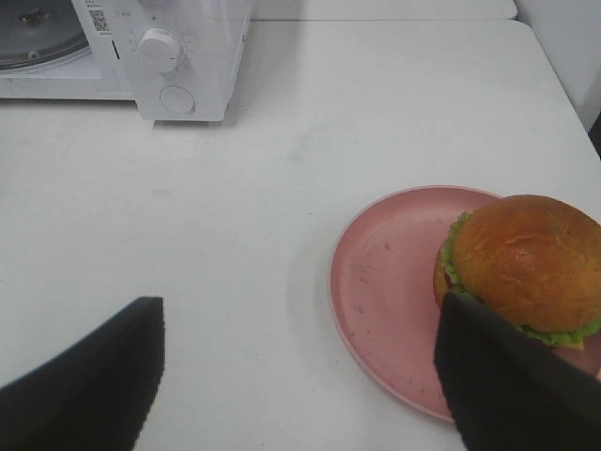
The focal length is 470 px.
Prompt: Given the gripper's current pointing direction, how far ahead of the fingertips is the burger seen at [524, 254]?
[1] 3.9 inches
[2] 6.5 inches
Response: 2

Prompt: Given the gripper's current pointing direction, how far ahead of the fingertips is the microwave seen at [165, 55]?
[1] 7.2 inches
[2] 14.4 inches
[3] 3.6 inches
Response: 2

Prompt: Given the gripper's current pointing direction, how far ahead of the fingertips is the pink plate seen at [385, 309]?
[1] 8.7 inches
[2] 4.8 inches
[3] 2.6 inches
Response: 1

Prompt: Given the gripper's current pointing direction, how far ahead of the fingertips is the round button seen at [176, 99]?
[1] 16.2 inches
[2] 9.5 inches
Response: 1

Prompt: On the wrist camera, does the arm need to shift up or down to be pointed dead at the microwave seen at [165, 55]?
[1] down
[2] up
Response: 2

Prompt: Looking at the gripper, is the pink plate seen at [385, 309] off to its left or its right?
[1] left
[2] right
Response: 2

